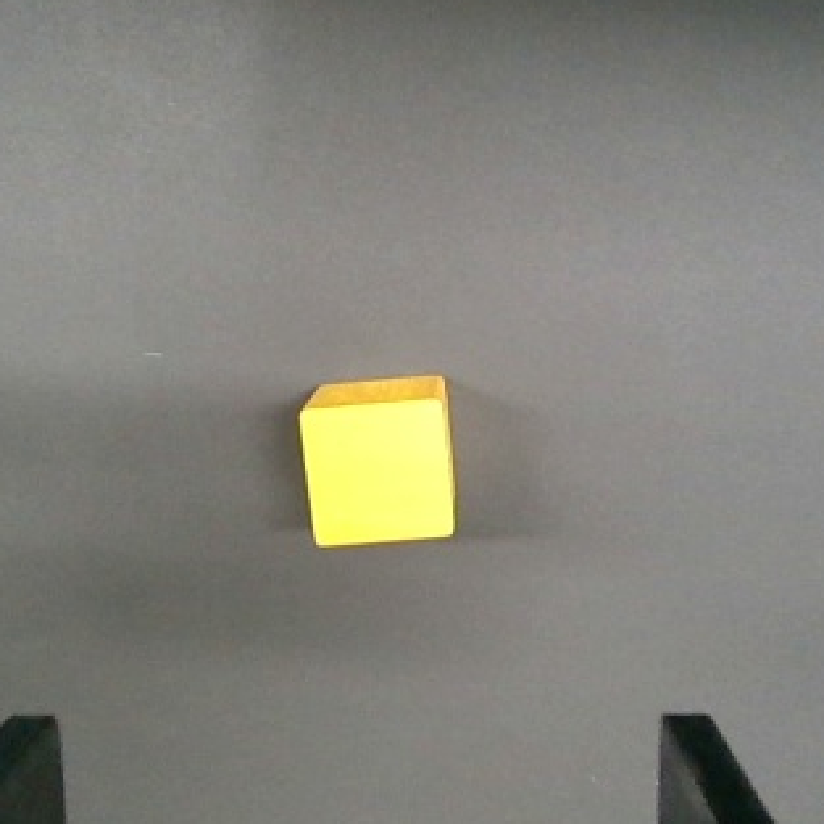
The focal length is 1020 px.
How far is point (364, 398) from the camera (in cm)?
36.3
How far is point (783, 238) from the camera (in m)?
0.38
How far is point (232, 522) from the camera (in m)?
0.41
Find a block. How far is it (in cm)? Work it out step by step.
Position in the image: (375, 438)
Edges: (306, 467), (450, 455)
Span in pixels = sqrt((450 - 306)**2 + (467 - 455)**2) = 144 px
Real span ~ 5.0 cm
Depth = focal length * real span / span in pixels = 1020 * 5.0 / 144 = 35.4 cm
